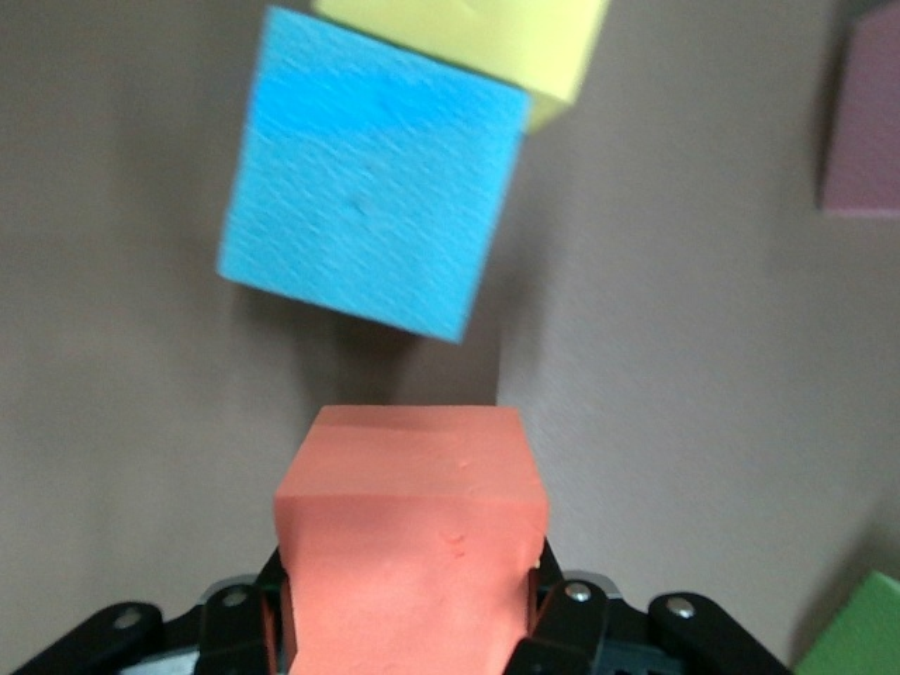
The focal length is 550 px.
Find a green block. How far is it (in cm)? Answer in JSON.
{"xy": [861, 643], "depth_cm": 21.1}
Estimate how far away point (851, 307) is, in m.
0.20
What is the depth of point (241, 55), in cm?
16.8
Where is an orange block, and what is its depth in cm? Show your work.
Location: (411, 509)
Opposite edges: (279, 540), (542, 540)
Size in pixels = 542 - 279 = 263 px
Actual size: about 5.9 cm
Distance = focal length * actual size / size in pixels = 550 * 5.9 / 263 = 12.3 cm
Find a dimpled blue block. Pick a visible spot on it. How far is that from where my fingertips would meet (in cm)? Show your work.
Where the fingertips would meet: pixel (417, 537), depth: about 16.4 cm
Dimpled blue block: pixel (380, 151), depth: about 11.8 cm
Ahead = object depth - fingertip depth = 11.8 - 16.4 = -4.6 cm
Right of the fingertips: about -0.5 cm
Down from the fingertips: about -10.1 cm
Distance = sqrt(ahead^2 + right^2 + down^2) = sqrt((-4.6)^2 + (-0.5)^2 + (-10.1)^2) = 11.1 cm
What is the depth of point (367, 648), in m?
0.13
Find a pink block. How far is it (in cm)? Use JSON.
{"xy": [864, 162], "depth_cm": 17.2}
